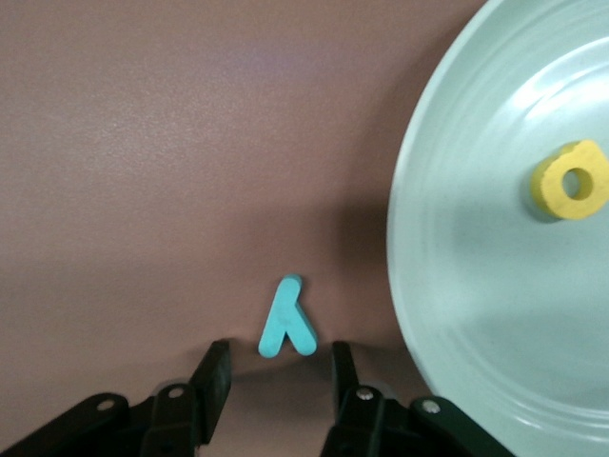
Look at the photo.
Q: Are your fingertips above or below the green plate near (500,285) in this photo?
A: Below
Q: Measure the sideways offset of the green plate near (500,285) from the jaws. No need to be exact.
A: Right: 9 centimeters
